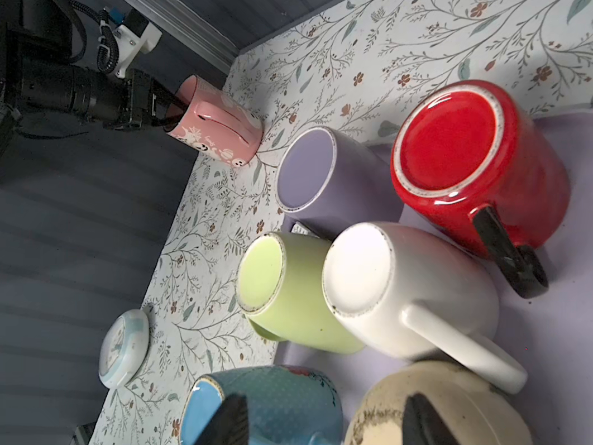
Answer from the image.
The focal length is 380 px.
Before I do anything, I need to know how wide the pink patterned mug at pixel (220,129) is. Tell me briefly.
Looks like 0.109 m.
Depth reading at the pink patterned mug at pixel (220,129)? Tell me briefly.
Looks like 0.520 m.
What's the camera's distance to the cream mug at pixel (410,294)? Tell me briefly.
Maybe 0.196 m.
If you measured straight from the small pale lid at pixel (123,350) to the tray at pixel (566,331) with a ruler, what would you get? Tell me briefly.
It's about 0.576 m.
